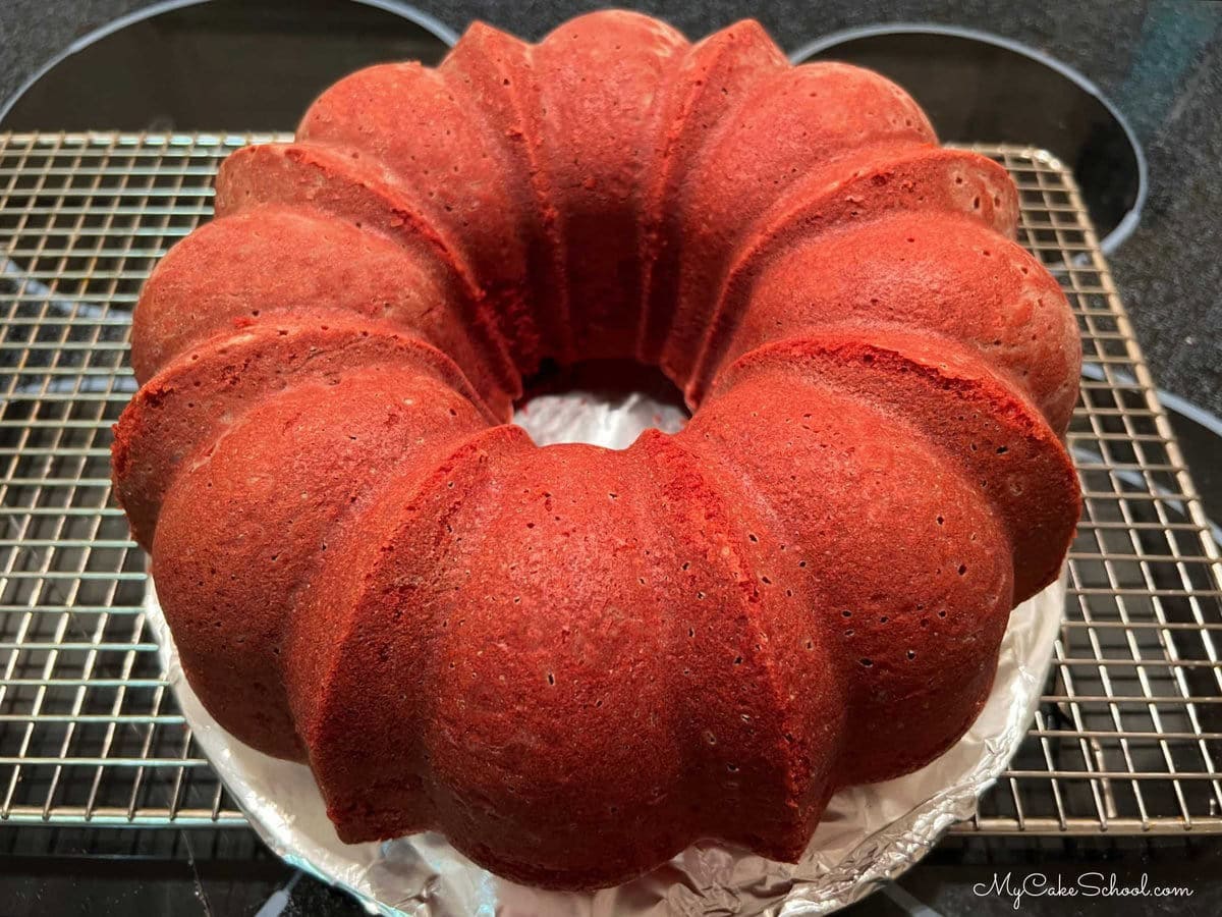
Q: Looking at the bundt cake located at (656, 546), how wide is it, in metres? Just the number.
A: 0.250
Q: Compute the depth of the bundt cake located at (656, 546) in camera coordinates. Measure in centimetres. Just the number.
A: 34.0
